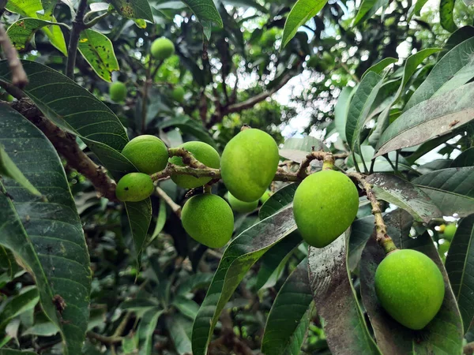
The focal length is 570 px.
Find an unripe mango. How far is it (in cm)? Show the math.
Position in the image: (409, 288)
Endpoints: (396, 250), (424, 326)
Size in pixels = √((424 − 396)² + (326 − 250)²) = 81 px
True size ≈ 6.5 cm
Depth = focal length × true size / size in pixels = 570 × 6.5 / 81 = 45.7 cm
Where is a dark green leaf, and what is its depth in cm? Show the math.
Position in the image: (338, 301)
Endpoints: (322, 248), (354, 353)
Size in pixels = √((354 − 322)² + (353 − 248)²) = 110 px
True size ≈ 9.3 cm
Depth = focal length × true size / size in pixels = 570 × 9.3 / 110 = 48.2 cm
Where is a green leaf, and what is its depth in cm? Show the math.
Position in the image: (387, 323)
Endpoints: (385, 221), (431, 353)
Size in pixels = √((431 − 385)² + (353 − 221)²) = 140 px
True size ≈ 11.4 cm
Depth = focal length × true size / size in pixels = 570 × 11.4 / 140 = 46.4 cm
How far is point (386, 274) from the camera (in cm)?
46.4
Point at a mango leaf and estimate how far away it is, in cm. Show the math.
Position in the image: (361, 108)
Endpoints: (351, 149), (373, 72)
Size in pixels = √((373 − 351)² + (149 − 72)²) = 80 px
True size ≈ 8.4 cm
Depth = focal length × true size / size in pixels = 570 × 8.4 / 80 = 59.9 cm
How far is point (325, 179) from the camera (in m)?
0.459
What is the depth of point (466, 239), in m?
0.569
